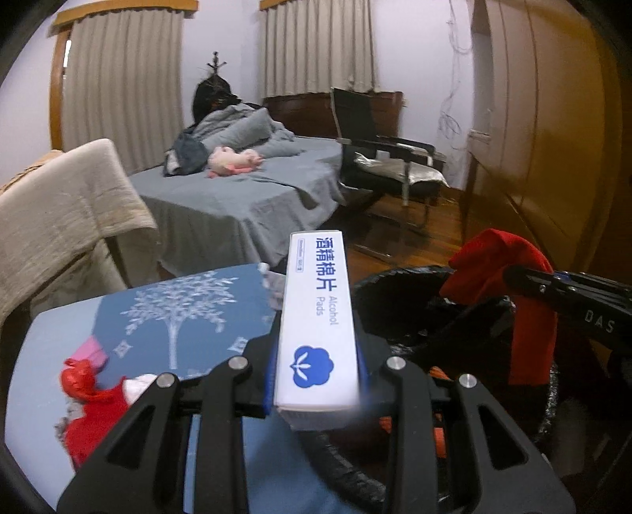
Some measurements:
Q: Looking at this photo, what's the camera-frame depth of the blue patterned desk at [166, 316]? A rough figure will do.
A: Roughly 0.3 metres.
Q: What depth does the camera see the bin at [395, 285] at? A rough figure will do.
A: 0.4 metres, roughly.
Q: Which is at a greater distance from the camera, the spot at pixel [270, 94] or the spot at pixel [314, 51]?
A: I think the spot at pixel [270, 94].
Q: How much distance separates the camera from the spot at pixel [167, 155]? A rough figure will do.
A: Maybe 1.4 metres.
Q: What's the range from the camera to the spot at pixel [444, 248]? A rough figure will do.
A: I'd estimate 1.5 metres.
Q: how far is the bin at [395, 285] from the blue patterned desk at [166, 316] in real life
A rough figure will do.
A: Approximately 0.4 metres.
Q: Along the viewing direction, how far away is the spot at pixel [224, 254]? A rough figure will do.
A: Looks like 0.9 metres.
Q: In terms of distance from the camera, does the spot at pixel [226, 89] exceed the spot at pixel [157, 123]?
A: yes
